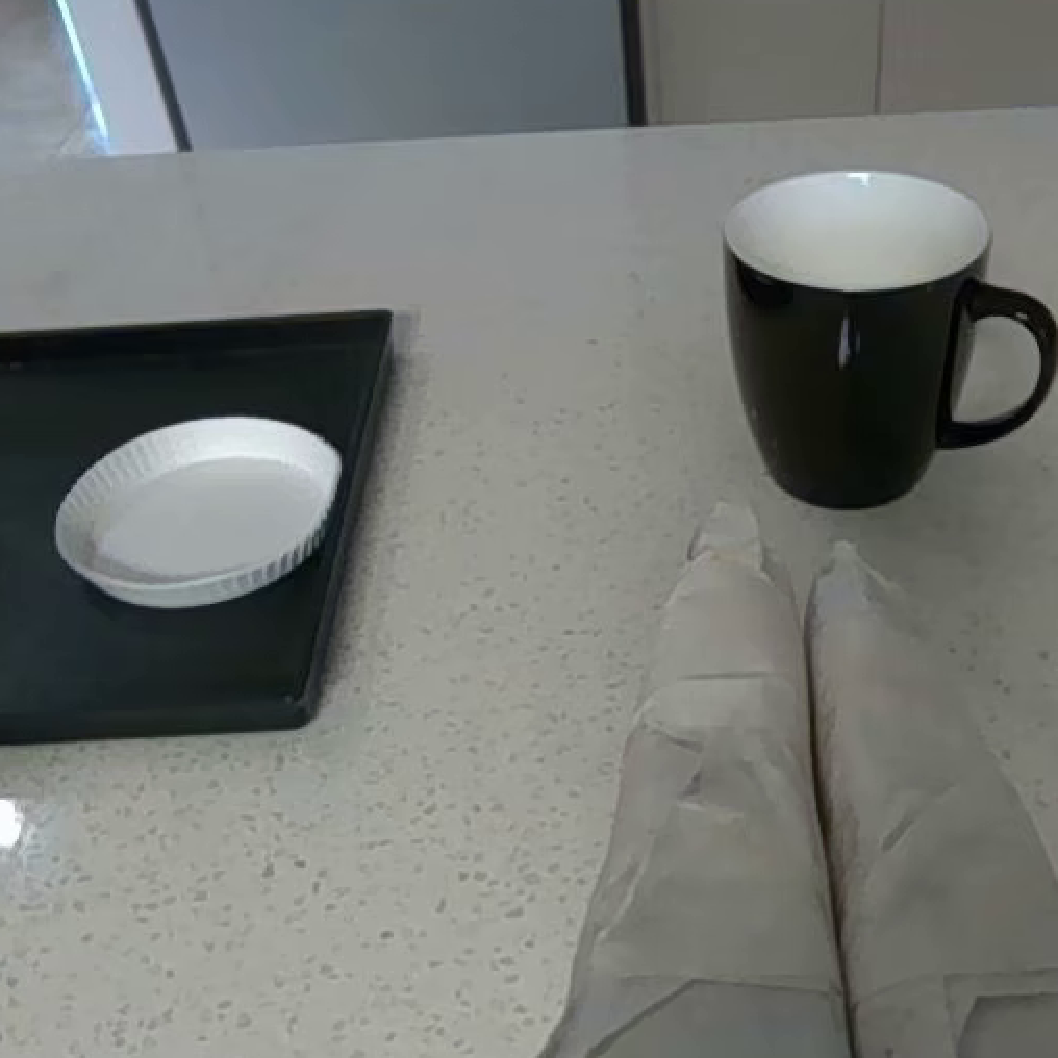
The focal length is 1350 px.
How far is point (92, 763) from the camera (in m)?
0.409
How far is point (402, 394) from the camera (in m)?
0.547
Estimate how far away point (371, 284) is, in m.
0.608
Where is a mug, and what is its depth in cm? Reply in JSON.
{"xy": [865, 336], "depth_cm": 42.5}
